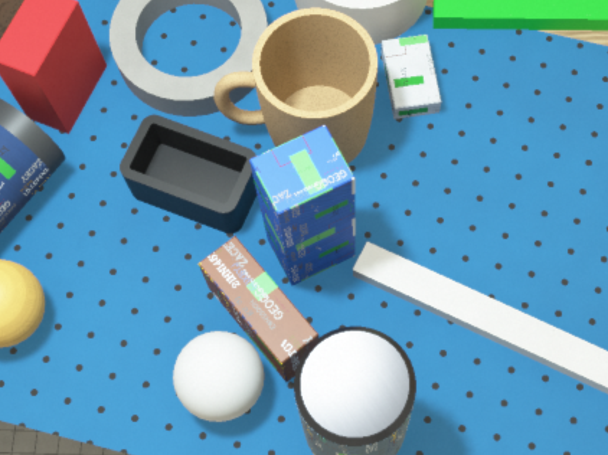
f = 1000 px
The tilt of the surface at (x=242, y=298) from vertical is 90 degrees.
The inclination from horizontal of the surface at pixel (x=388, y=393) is 0 degrees.
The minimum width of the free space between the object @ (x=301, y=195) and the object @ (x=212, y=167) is 0.8 inches.
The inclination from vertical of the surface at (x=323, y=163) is 90 degrees.
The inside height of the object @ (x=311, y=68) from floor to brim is 3.3 inches.
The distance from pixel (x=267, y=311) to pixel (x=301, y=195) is 3.6 inches.
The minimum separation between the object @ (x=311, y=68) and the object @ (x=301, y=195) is 1.0 inches.
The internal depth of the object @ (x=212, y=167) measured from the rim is 1.2 inches.
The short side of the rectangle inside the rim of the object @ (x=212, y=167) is 1.4 inches.
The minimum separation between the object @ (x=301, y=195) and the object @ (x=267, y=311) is 0.6 inches.
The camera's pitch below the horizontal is 68 degrees.
